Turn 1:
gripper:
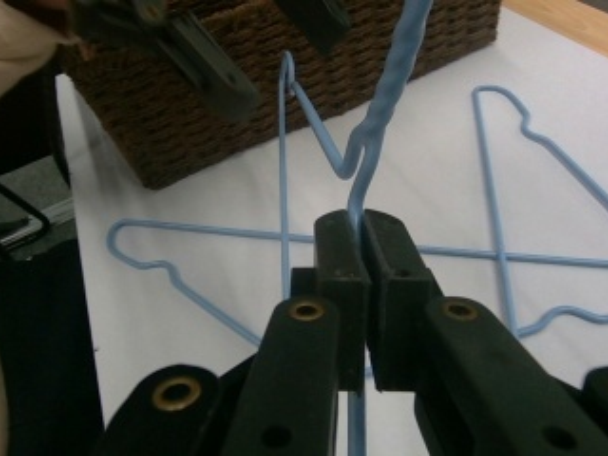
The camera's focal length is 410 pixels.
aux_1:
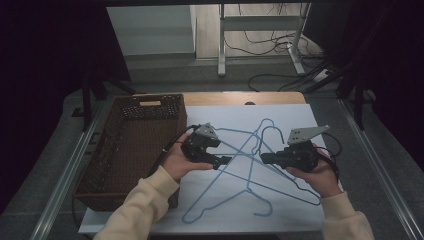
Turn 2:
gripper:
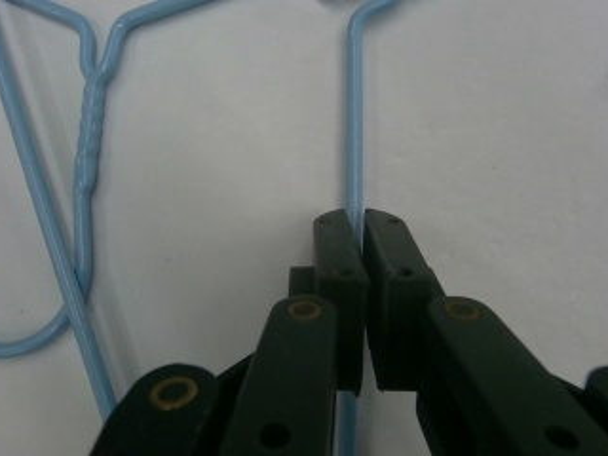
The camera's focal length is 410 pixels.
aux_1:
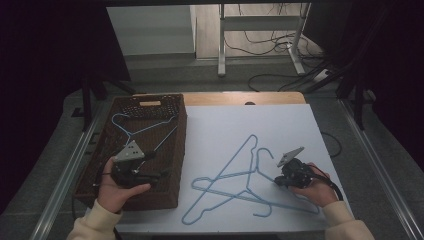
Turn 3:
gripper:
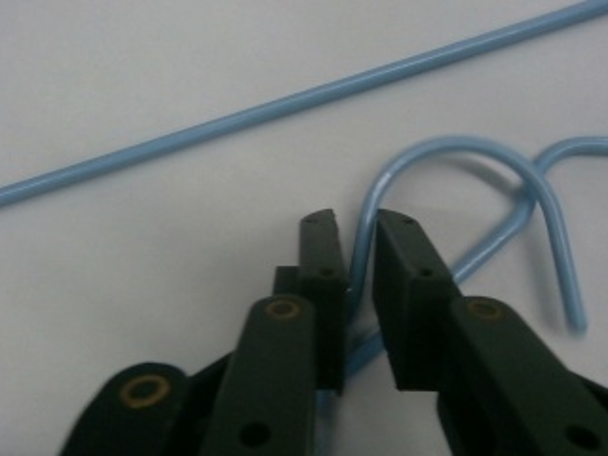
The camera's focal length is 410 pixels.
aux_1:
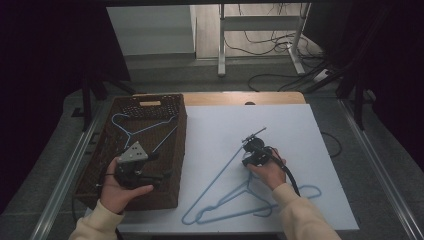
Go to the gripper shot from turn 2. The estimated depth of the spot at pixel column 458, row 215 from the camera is 4.5 inches.
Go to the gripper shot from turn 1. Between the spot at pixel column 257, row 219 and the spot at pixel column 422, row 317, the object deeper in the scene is the spot at pixel column 257, row 219.
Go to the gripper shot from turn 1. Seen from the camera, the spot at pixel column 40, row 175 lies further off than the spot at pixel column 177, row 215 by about 40.7 inches.
